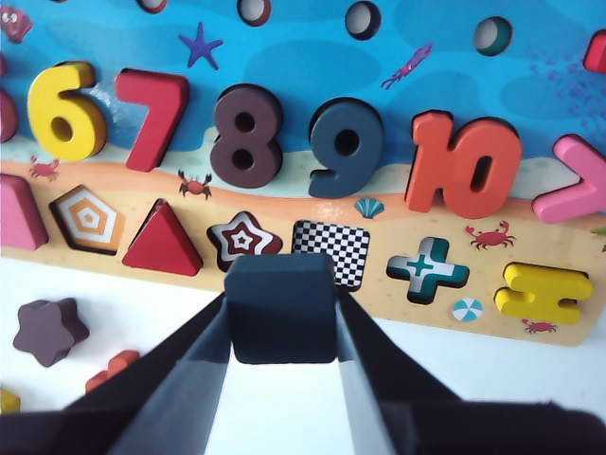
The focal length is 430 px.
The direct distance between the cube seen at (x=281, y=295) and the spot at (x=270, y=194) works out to 8.1 centimetres.
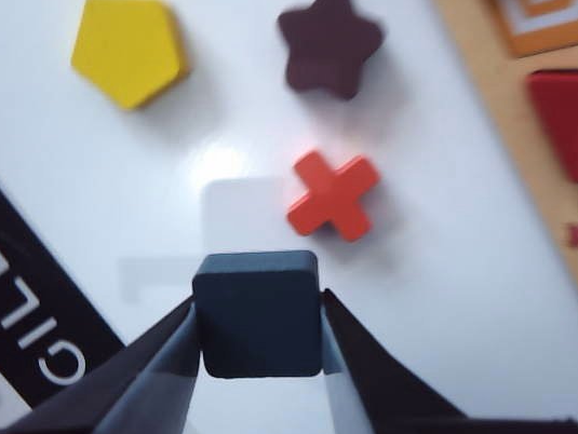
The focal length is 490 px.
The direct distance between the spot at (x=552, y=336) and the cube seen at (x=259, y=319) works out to 13.2 centimetres.
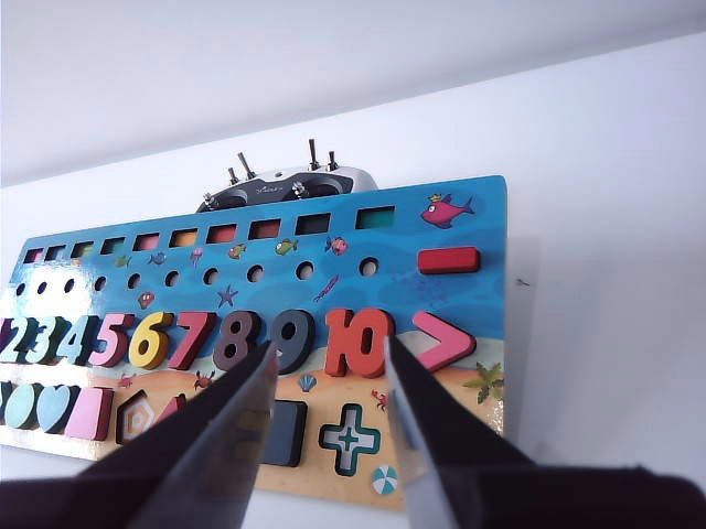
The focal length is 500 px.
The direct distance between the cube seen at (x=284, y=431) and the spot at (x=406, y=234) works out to 13.3 centimetres.
